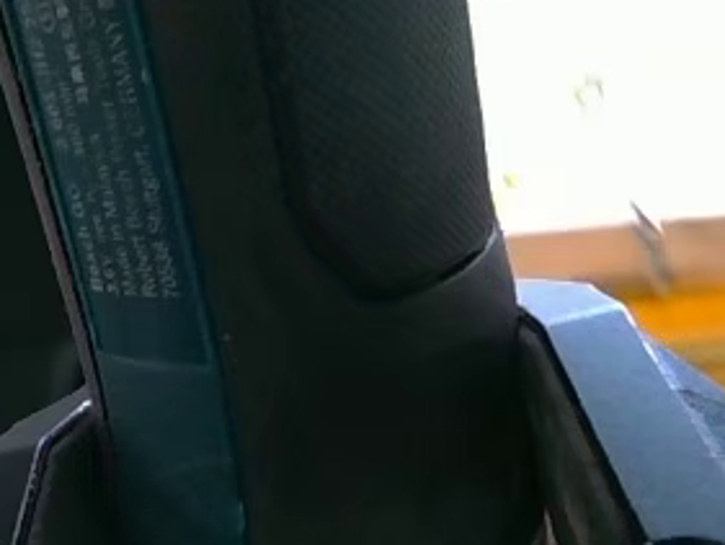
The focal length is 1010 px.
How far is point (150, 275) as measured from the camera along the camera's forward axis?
2.77 inches

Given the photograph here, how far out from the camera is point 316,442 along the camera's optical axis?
7.5cm

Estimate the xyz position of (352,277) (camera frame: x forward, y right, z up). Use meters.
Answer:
(0.072, -0.001, 0.000)

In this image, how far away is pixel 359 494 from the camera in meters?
0.08

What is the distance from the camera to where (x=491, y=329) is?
8.0 cm

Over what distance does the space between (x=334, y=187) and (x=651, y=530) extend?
3.0 centimetres

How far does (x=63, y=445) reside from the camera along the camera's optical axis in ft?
0.26

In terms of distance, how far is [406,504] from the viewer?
0.08m

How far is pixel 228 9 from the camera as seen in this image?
0.218ft

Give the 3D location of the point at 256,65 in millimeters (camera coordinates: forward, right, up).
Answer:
(67, -7, 14)

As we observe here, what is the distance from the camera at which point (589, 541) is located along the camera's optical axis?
0.240ft

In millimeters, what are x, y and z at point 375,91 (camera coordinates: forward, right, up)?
(70, 1, 12)

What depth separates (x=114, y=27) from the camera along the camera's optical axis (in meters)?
0.07
